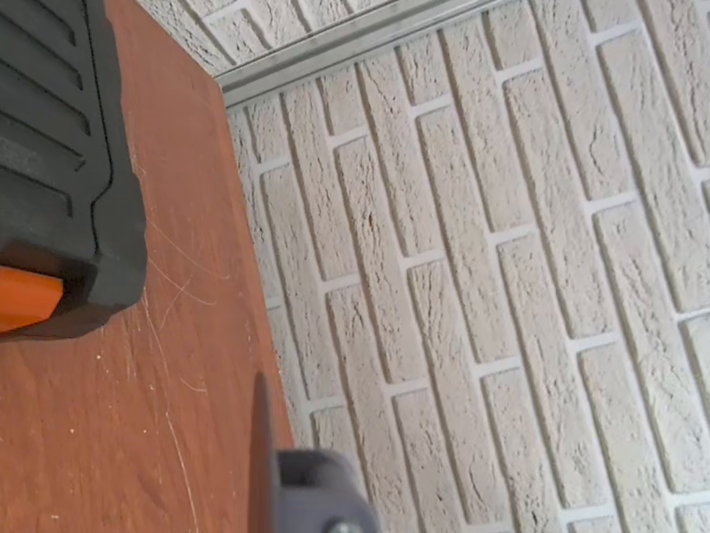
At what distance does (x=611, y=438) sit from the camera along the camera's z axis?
0.604m

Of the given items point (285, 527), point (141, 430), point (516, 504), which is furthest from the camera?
point (516, 504)

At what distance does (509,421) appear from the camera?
621mm

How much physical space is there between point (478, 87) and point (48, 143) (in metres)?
0.548

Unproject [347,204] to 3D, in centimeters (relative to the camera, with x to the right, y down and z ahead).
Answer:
(-1.4, -6.2, 67.8)

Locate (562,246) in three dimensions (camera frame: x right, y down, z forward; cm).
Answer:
(19.6, -1.6, 63.3)

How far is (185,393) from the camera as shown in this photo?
39.2 centimetres

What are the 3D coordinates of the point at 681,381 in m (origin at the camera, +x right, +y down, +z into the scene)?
(0.290, 0.100, 0.601)

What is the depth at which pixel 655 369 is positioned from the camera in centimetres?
60.5

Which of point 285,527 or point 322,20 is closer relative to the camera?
point 285,527

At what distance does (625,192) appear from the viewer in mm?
630

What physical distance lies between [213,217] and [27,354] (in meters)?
0.292

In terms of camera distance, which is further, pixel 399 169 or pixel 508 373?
pixel 399 169

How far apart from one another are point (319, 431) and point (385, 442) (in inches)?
2.82

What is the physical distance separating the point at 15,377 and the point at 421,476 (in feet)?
1.530

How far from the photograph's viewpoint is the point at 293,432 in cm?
65.5

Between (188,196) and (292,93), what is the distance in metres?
0.260

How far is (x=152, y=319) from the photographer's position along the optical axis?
14.77 inches

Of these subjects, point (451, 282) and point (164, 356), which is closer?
point (164, 356)

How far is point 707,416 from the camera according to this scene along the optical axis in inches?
23.34

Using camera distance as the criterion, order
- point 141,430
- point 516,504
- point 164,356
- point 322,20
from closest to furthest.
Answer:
point 141,430, point 164,356, point 516,504, point 322,20

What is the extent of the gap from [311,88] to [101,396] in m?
0.483

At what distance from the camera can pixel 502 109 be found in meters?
0.662
